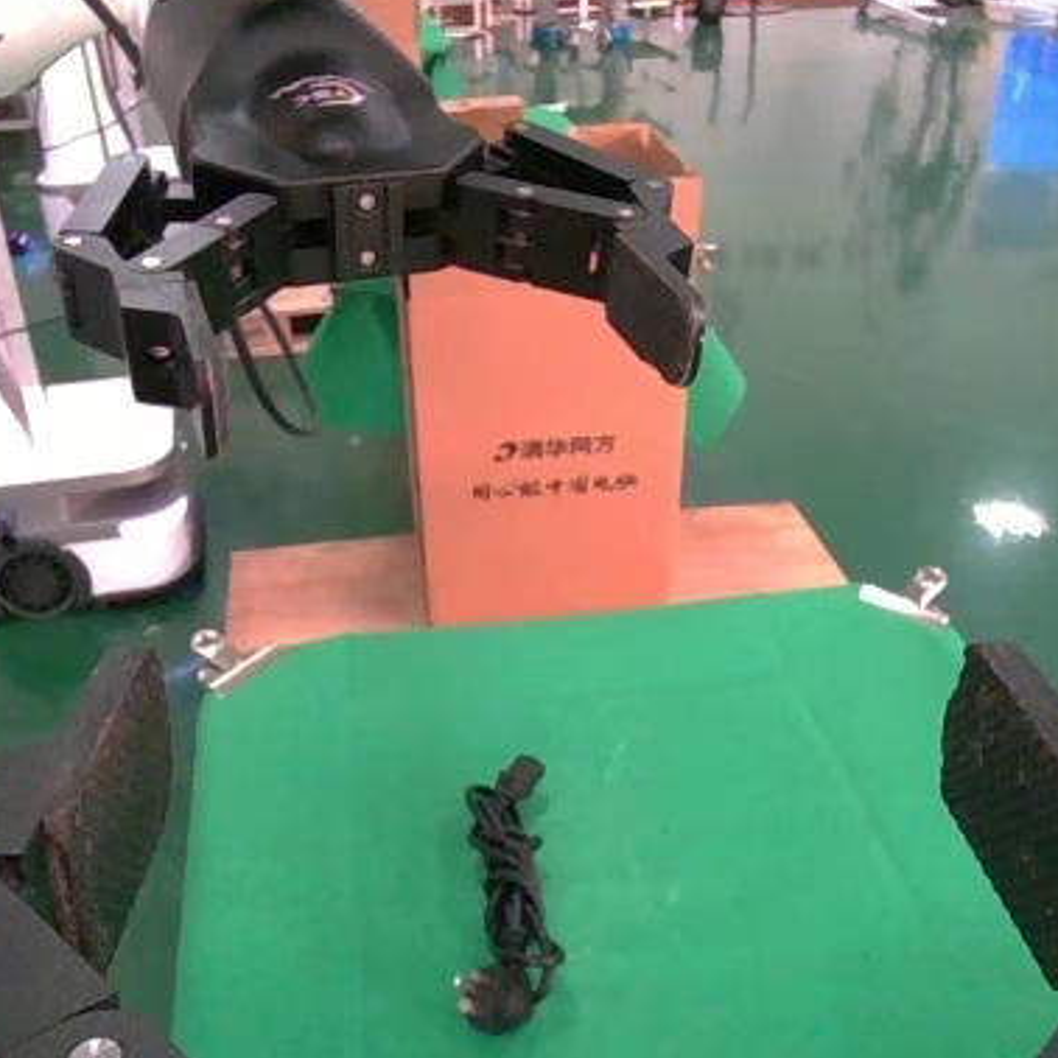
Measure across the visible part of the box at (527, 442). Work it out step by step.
Physical size ≈ 39.5 cm
Opposite edges: (415, 451), (683, 430)
Size in pixels = √((683 − 415)² + (451 − 430)²) = 269 px
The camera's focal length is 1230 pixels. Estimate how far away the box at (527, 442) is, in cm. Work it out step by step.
Distance = focal length × physical size / size in pixels = 1230 × 39.5 / 269 = 180.6 cm
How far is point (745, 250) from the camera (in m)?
3.309
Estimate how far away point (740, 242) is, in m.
3.360
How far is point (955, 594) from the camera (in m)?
2.051
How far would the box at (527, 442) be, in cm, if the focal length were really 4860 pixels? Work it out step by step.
Distance = focal length × physical size / size in pixels = 4860 × 39.5 / 269 = 713.6 cm
